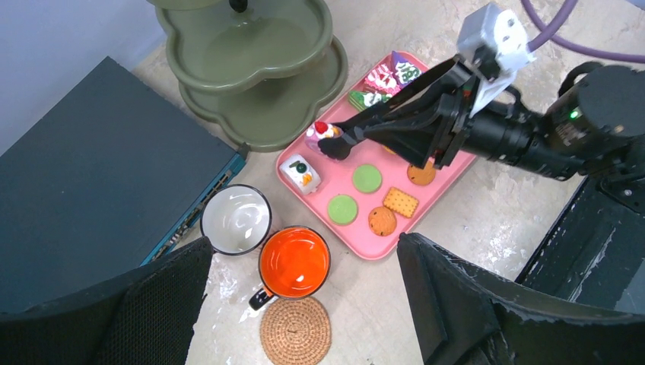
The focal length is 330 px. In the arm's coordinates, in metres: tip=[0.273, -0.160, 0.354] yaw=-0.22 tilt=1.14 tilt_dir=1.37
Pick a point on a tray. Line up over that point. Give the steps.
Tray: at (370, 246)
Where the gripper would land: (330, 270)
Gap right in the picture ≈ 0.057 m
Gap up in the picture ≈ 0.038 m
Picture right, in the arm's axes = (cos(yaw), sin(yaw)) = (cos(-0.22), sin(-0.22)) = (0.976, -0.218)
Picture up, in the arm's axes = (-sin(yaw), cos(yaw)) = (0.218, 0.976)
Move = gap right × picture right + gap up × picture up = 0.057 × (0.976, -0.218) + 0.038 × (0.218, 0.976) = (0.064, 0.025) m
New position = tip + move = (0.273, -0.160) + (0.064, 0.025) = (0.337, -0.135) m
Length of the move = √(0.064² + 0.025²) = 0.069 m
Lined up before the move (within 0.02 m)? 0.069 ≥ 0.02, so no
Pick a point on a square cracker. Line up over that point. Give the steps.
Square cracker: at (401, 203)
Where the gripper would land: (330, 270)
Gap right in the picture ≈ 0.105 m
Gap up in the picture ≈ 0.100 m
Picture right, in the arm's axes = (cos(yaw), sin(yaw)) = (cos(-0.22), sin(-0.22)) = (0.976, -0.218)
Picture up, in the arm's axes = (-sin(yaw), cos(yaw)) = (0.218, 0.976)
Move = gap right × picture right + gap up × picture up = 0.105 × (0.976, -0.218) + 0.100 × (0.218, 0.976) = (0.124, 0.075) m
New position = tip + move = (0.273, -0.160) + (0.124, 0.075) = (0.397, -0.085) m
Length of the move = √(0.124² + 0.075²) = 0.145 m
Lined up before the move (within 0.02 m)? 0.145 ≥ 0.02, so no
